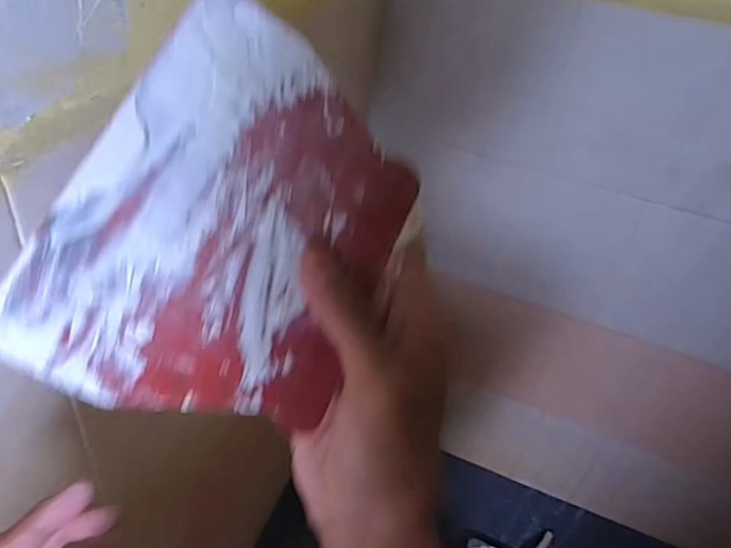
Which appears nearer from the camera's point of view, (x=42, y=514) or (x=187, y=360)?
(x=187, y=360)

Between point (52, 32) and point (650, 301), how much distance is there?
105.9 centimetres

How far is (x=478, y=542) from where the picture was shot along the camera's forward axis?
1525 mm

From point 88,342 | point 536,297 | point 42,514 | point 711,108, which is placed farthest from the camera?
point 536,297

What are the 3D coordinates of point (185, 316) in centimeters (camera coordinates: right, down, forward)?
(-7.0, 1.6, 21.3)

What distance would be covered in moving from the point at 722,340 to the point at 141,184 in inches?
42.30

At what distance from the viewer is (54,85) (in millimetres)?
300

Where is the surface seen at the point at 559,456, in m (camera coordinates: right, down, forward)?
(0.440, 0.418, 1.324)

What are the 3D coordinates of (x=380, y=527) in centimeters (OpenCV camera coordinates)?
(0.6, 10.4, 23.3)

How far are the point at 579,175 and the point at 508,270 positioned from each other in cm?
25.4

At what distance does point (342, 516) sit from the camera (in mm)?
242

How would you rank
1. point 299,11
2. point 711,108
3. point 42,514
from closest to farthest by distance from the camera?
point 42,514 → point 299,11 → point 711,108

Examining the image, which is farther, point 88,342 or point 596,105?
point 596,105

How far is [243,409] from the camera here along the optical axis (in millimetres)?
223

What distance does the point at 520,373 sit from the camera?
1.303 meters

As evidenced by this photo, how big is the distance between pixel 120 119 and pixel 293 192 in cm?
7.5

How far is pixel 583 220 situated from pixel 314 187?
0.945 meters

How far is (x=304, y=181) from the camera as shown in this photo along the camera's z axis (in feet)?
0.808

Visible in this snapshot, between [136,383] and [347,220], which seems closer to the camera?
[136,383]

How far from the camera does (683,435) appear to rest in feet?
3.893

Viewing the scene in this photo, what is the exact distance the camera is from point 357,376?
0.225 meters

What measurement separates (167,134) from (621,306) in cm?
107.7

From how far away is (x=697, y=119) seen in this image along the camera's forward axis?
85.8 cm
